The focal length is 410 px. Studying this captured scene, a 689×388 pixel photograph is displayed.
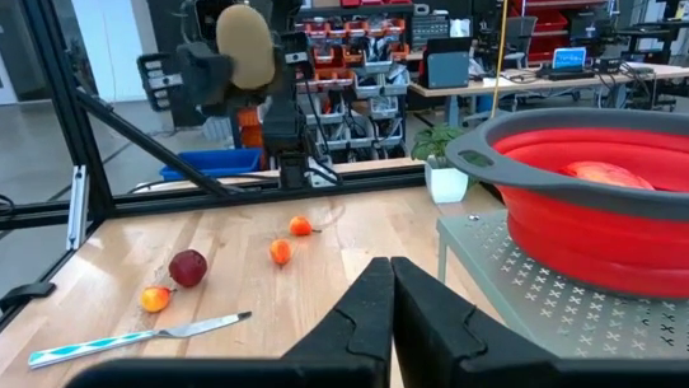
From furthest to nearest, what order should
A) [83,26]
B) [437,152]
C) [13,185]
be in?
[83,26] > [13,185] > [437,152]

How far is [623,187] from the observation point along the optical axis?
0.195m

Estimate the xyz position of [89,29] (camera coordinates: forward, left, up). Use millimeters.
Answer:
(4543, 2801, 1802)

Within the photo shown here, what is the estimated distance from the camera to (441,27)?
3515mm

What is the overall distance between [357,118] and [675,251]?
2413mm

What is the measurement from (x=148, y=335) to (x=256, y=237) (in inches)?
9.78

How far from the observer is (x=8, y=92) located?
481.1 cm

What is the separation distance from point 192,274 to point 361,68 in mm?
2035

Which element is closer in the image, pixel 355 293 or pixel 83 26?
pixel 355 293

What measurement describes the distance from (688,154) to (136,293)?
616 mm

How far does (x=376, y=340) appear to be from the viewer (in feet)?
0.205

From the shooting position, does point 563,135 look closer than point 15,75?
Yes

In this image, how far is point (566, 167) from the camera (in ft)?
1.118

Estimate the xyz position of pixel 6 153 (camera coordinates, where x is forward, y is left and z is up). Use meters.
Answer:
(3.712, 3.051, 0.367)

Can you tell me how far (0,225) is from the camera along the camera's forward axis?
772mm

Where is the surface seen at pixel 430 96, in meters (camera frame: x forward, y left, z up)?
(2.342, -0.487, 0.554)

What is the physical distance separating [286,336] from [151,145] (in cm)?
47.7

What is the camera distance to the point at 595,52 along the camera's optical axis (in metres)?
2.893

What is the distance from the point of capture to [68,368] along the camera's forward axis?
0.427 m

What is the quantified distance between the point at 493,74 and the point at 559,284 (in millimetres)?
2755

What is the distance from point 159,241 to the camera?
0.689 meters

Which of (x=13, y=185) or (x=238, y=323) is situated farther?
(x=13, y=185)

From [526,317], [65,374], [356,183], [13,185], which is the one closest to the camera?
[526,317]
